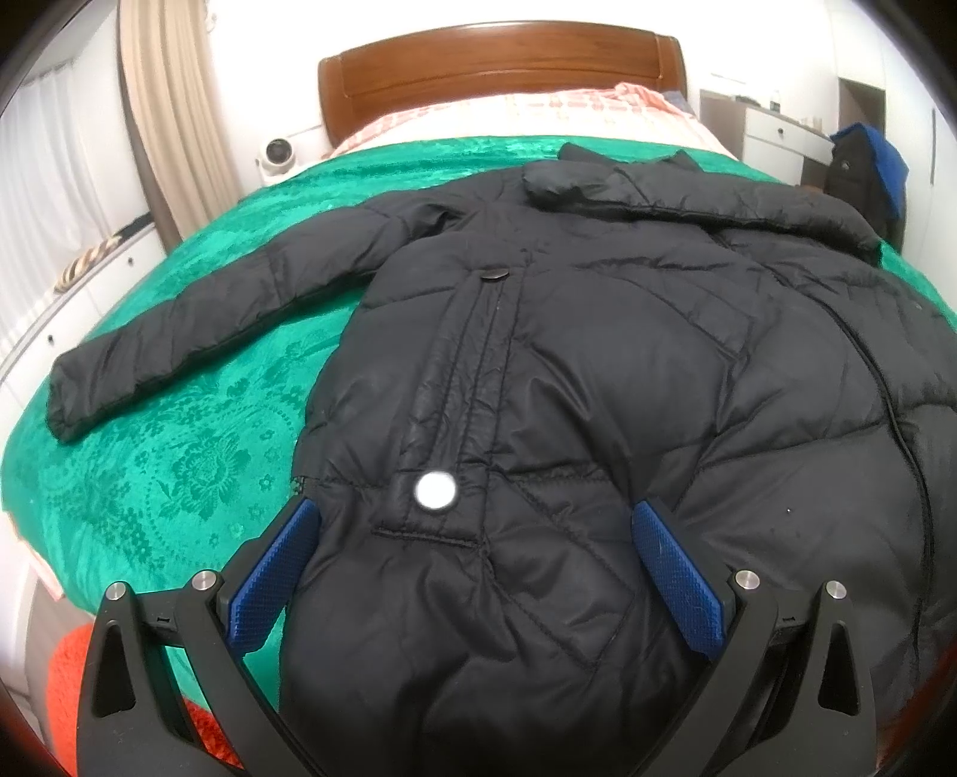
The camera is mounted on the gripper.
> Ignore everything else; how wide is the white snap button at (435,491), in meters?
Probably around 0.013 meters.
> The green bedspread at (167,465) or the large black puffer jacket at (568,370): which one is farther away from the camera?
Farther: the green bedspread
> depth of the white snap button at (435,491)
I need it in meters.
Maybe 0.107 meters.
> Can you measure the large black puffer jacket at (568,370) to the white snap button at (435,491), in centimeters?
Just about 5.9 centimeters.
